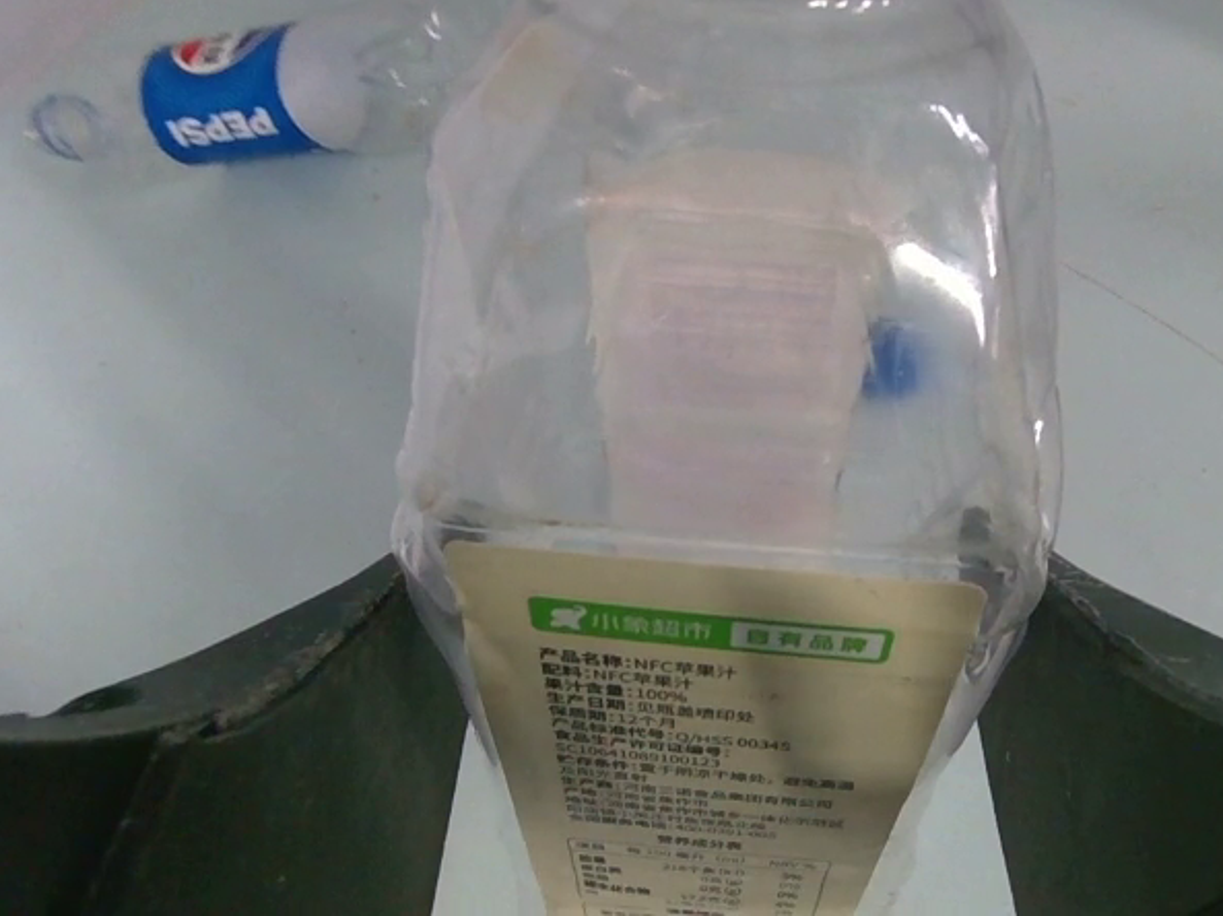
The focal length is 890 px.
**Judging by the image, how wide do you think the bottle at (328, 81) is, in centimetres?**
5.5 cm

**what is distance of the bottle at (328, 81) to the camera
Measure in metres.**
0.386 m

